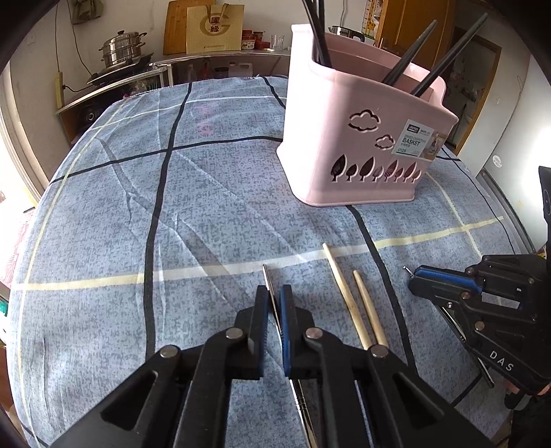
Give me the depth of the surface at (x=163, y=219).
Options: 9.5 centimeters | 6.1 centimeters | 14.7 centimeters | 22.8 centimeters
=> 14.7 centimeters
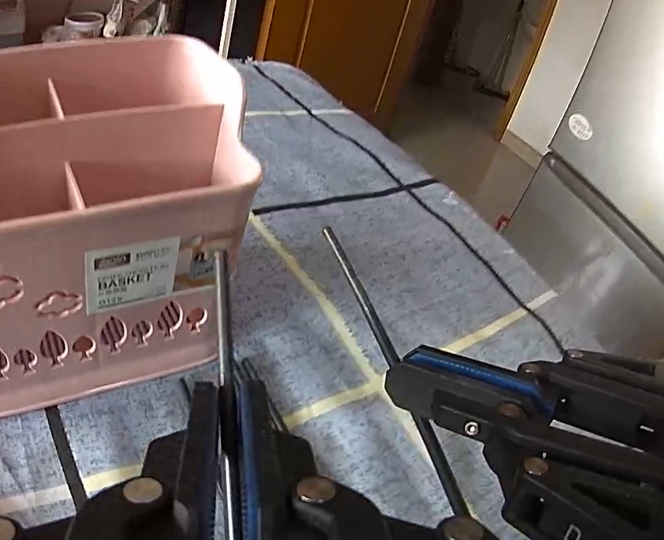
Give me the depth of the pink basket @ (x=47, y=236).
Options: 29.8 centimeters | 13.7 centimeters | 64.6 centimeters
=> 13.7 centimeters
